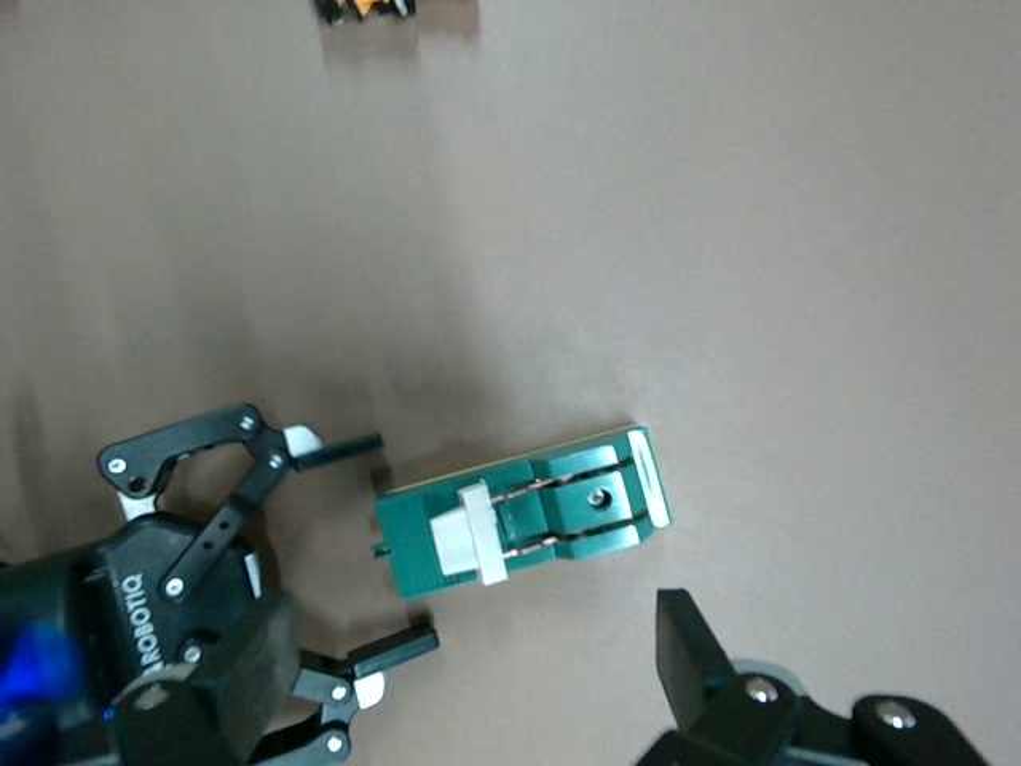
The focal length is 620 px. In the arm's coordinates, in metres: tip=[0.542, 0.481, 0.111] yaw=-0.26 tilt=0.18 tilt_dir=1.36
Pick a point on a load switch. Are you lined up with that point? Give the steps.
Load switch: pixel (519, 517)
Where the gripper would land: (487, 551)
Error right in the picture ~ 0.013 m
Error up in the picture ~ 0.011 m
Picture right, in the arm's axes = (cos(yaw), sin(yaw)) = (cos(-0.26), sin(-0.26)) = (0.966, -0.257)
Picture up, in the arm's axes = (-sin(yaw), cos(yaw)) = (0.257, 0.966)
Move = error right * picture right + error up * picture up = 0.013 * (0.966, -0.257) + 0.011 * (0.257, 0.966) = (0.015, 0.007) m
Goal = tip + move = (0.542, 0.481) + (0.015, 0.007) = (0.557, 0.488) m
Distance to move = sqrt(0.015**2 + 0.007**2) = 0.017 m
Lined up (within 0.02 m)? 0.017 < 0.02, so yes
